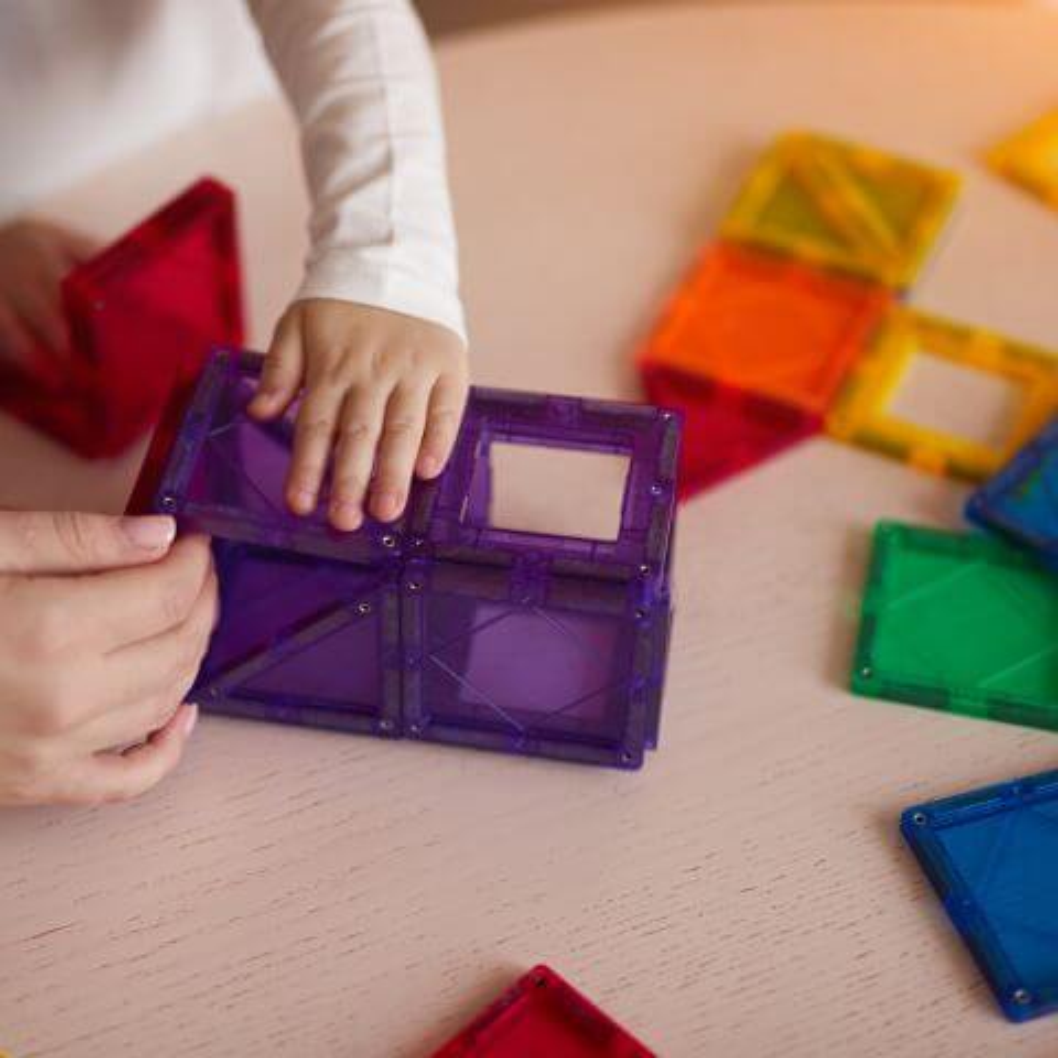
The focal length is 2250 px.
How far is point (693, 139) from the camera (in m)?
0.849
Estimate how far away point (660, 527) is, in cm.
61.8
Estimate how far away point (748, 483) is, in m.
0.723
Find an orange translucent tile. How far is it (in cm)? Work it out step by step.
Location: (765, 327)
Opposite edges: (660, 322), (871, 329)
Span in the image = sqrt((871 - 660)^2 + (329 - 322)^2) = 211 px
Actual span: about 7.2 cm
Distance = focal length * actual span / span in the image = 2250 * 7.2 / 211 = 76.8 cm
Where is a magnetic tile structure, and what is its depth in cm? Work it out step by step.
Location: (435, 585)
Opposite edges: (157, 505), (668, 624)
Span in the image = sqrt((668 - 157)^2 + (624 - 505)^2) = 525 px
Actual span: about 15.0 cm
Distance = focal length * actual span / span in the image = 2250 * 15.0 / 525 = 64.3 cm
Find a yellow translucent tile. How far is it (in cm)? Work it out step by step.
Location: (843, 208)
Opposite edges: (739, 195), (944, 219)
Span in the image = sqrt((944 - 739)^2 + (219 - 195)^2) = 206 px
Actual span: about 7.4 cm
Distance = focal length * actual span / span in the image = 2250 * 7.4 / 206 = 80.8 cm
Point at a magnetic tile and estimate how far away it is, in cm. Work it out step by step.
Location: (532, 662)
Opposite edges: (404, 640), (662, 684)
Span in the image = sqrt((662 - 404)^2 + (684 - 640)^2) = 262 px
Actual span: about 7.5 cm
Distance = focal length * actual span / span in the image = 2250 * 7.5 / 262 = 64.4 cm
